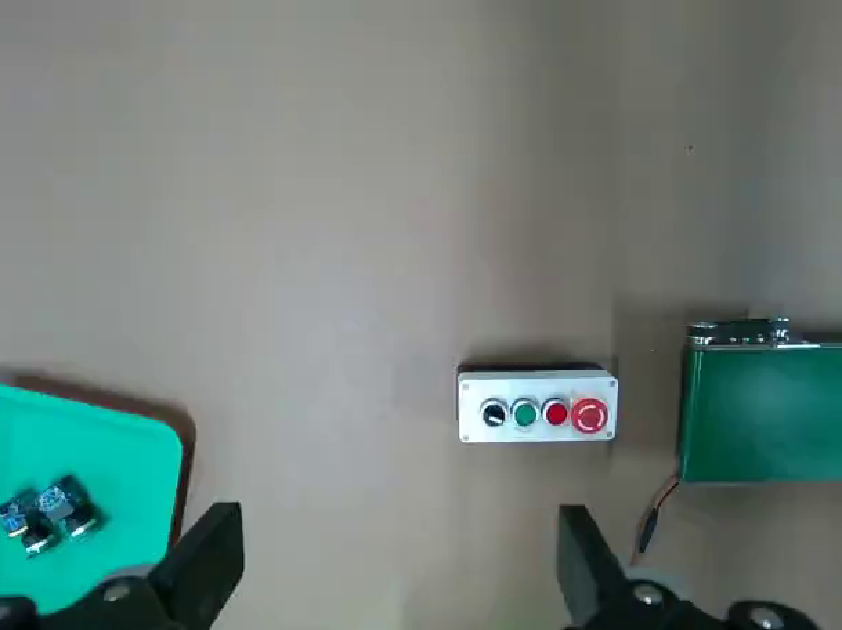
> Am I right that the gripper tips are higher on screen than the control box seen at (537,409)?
No.
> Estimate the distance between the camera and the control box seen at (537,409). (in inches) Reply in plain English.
The depth is 22.5in.
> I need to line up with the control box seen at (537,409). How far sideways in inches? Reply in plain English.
Estimate: 4.4in right.
